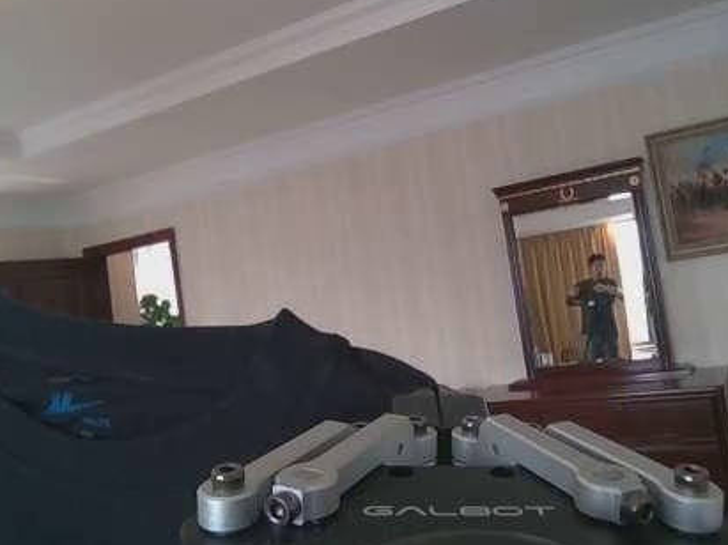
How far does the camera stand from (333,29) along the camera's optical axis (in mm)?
2849

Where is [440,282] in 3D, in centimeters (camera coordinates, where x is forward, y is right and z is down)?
(375.5, 41.5, 5.1)

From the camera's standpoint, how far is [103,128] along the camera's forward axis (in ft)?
11.81

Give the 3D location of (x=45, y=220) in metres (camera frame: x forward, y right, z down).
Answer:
(5.051, -2.274, -0.378)

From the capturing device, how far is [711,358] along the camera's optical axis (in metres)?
3.08

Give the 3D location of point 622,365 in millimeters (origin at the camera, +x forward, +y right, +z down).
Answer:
(3261, 1234, 444)

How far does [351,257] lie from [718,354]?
199.3cm

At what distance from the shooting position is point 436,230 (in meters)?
3.75

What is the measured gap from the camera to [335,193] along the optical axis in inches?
160.39

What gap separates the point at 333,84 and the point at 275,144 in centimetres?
95.0

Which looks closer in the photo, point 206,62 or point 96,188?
point 206,62

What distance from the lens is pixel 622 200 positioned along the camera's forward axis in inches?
126.13

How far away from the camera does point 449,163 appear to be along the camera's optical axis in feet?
12.13

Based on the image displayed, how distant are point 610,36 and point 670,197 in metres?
0.81

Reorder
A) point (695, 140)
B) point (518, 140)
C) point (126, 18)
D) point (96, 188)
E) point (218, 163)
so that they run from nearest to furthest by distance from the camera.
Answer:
point (126, 18) < point (695, 140) < point (518, 140) < point (218, 163) < point (96, 188)

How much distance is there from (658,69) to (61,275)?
4068 millimetres

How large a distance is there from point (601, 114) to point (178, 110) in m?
2.09

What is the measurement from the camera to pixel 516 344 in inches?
139.70

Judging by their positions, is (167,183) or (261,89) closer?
(261,89)

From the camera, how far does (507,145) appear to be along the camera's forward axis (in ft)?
11.57

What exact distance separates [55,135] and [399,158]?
1858 mm

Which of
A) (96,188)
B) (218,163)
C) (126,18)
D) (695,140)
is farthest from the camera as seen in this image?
(96,188)

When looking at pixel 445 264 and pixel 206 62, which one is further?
pixel 445 264
